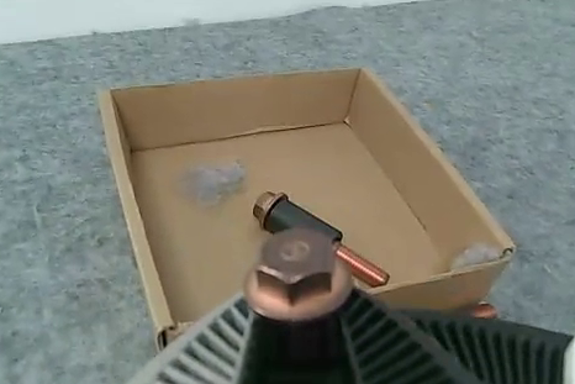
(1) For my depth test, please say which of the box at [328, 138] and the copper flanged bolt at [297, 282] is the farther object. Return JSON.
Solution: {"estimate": "box"}
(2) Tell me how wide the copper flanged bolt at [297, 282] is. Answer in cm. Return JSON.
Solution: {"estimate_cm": 1.7}
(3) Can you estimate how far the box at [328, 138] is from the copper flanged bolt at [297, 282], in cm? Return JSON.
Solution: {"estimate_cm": 24.5}
